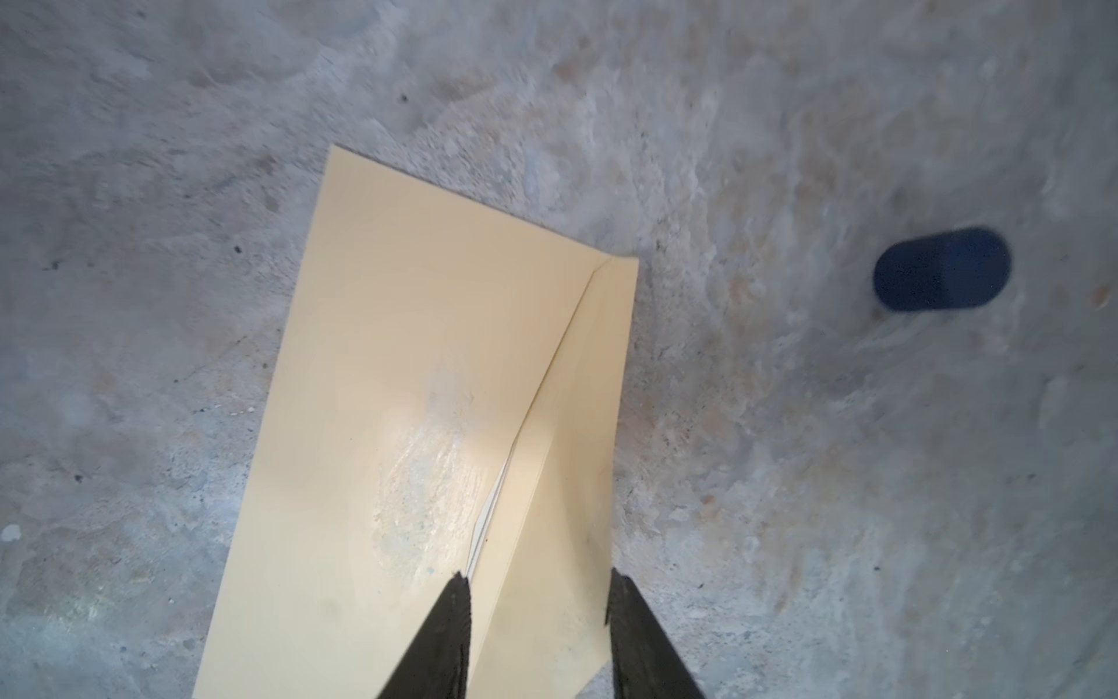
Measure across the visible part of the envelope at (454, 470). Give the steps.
Real size: about 14.2 cm
Opposite edges: (262, 422), (610, 510)
Size in pixels = sqrt((610 - 262)^2 + (510 - 422)^2) = 359 px
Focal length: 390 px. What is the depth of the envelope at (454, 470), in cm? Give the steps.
Depth = focal length * real size / size in pixels = 390 * 14.2 / 359 = 15.4 cm
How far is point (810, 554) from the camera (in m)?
0.164
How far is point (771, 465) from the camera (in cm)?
15.9
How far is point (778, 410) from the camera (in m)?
0.157
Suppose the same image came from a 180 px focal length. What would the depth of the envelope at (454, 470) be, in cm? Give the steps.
Depth = focal length * real size / size in pixels = 180 * 14.2 / 359 = 7.1 cm
